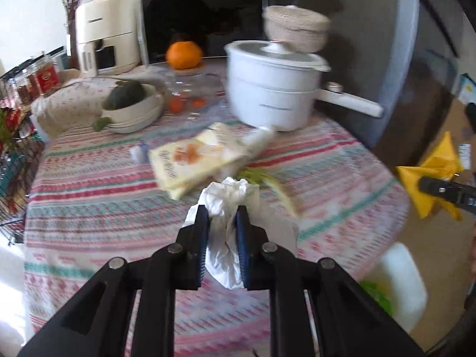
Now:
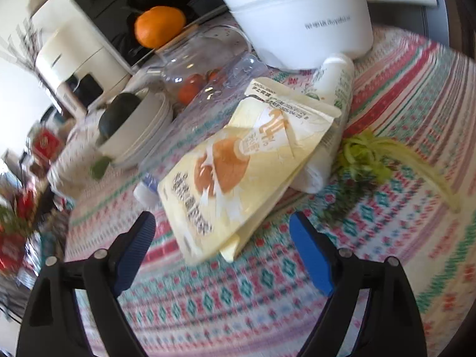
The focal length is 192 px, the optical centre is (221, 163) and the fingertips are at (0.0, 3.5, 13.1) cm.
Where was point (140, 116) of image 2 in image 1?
[143, 106]
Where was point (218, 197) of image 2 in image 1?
[184, 166]
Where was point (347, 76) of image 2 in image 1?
[265, 139]
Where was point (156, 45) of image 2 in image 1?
[176, 66]
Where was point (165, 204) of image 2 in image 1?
[153, 161]
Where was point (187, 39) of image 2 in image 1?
[195, 74]
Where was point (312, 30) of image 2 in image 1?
[263, 108]
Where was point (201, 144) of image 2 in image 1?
[180, 141]
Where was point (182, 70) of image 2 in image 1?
[181, 90]
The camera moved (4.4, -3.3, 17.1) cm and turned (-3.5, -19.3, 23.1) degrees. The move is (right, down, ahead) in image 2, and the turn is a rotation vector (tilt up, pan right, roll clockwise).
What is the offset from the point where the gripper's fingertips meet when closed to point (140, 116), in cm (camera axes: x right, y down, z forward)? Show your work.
Match in image 1: (143, 106)
Lens distortion: too large to triangulate
Depth ≈ 27.3 cm
Right of the camera ≈ -12.7 cm
Down from the camera ≈ -7.3 cm
Offset = (right, down, depth) - fingertips = (-12.7, -7.3, 27.3) - (0.0, 3.5, 13.1) = (-12.7, -10.8, 14.2) cm
Would closing now pinch that exact spot? no
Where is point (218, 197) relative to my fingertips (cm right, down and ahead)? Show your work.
Match in image 1: (184, 166)
Lens distortion: small
Without the rotation = (184, 166) rotated by (3.5, 19.3, -23.1) degrees = (249, 156)
Disparity in y = 156 - 197 = -41 px
Pixels from centre = 156 - 163 = -7 px
Depth = (focal length * move down - pixels from centre * move ahead) / disparity = (192 * (-3.3) - (-7) * 17.1) / (-41) = (-633.6 - (-119.7)) / (-41) = -513.9 / (-41) = 12.5 cm
Right of the camera = (x - centre x) * depth / focal length = (218 - 221) * 12.5 / 192 = -0.2 cm
Down from the camera = (y - centre y) * depth / focal length = (197 - 163) * 12.5 / 192 = 2.2 cm
Offset = (right, down, depth) - fingertips = (-0.2, 2.2, 12.5) - (0.0, 3.5, 13.1) = (-0.2, -1.3, -0.6) cm
Would closing now pinch that exact spot? maybe
